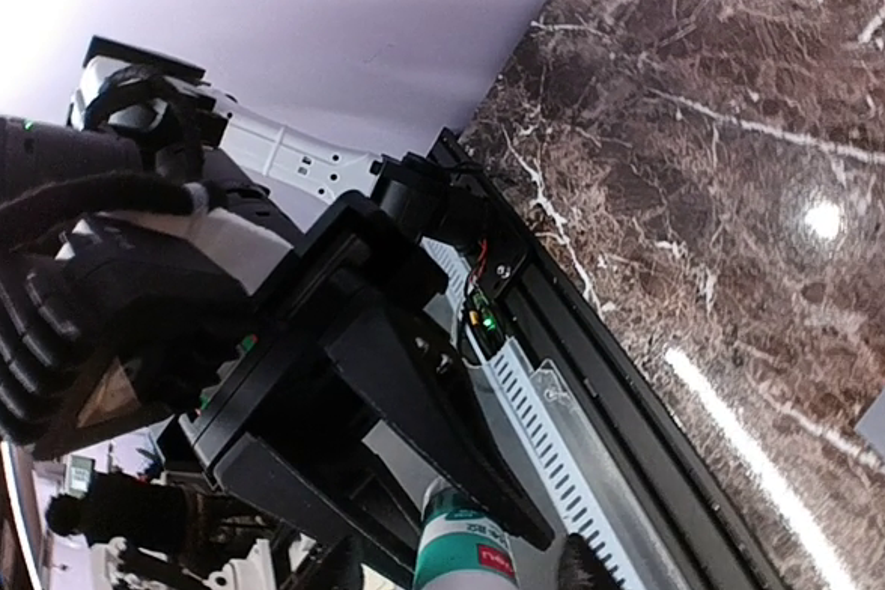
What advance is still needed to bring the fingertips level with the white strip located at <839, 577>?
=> 57 millimetres
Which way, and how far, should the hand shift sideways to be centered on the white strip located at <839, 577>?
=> right 215 millimetres
